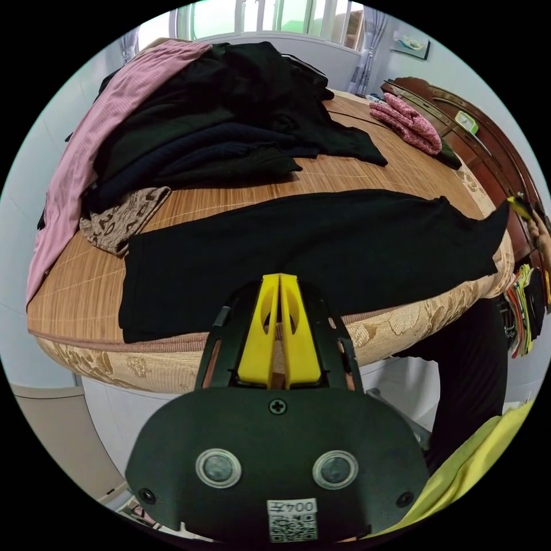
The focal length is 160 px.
From the lens, the spot at pixel (393, 376) is about 0.85 meters away.
The spot at pixel (325, 156) is farther from the camera than the spot at pixel (139, 326) by 0.17 meters.
The vector from the spot at pixel (228, 267) to the spot at pixel (243, 214) has a length of 0.10 meters.
Of the spot at pixel (243, 214) and the spot at pixel (235, 418), the camera is closer to the spot at pixel (235, 418).
Relative to the camera, the spot at pixel (361, 248) sits at a depth of 0.26 meters.
The spot at pixel (228, 267) has a depth from the camera of 0.23 meters.
